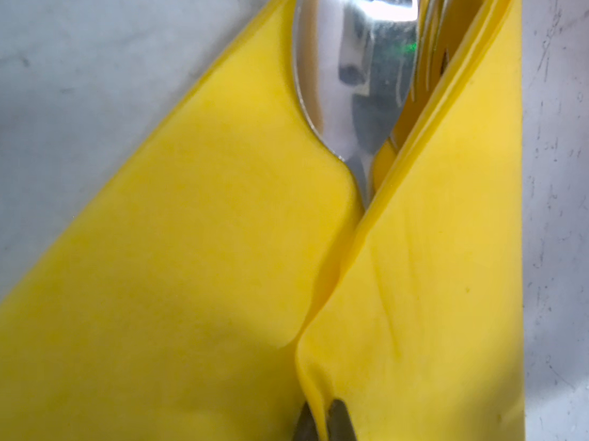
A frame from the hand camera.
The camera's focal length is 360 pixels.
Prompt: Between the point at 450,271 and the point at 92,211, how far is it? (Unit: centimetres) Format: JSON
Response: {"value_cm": 8.9}

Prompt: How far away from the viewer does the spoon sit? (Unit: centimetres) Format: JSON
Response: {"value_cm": 7.9}

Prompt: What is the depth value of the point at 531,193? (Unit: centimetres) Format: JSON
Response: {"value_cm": 13.0}

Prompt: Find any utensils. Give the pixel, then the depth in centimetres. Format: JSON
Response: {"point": [390, 13], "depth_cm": 8.0}

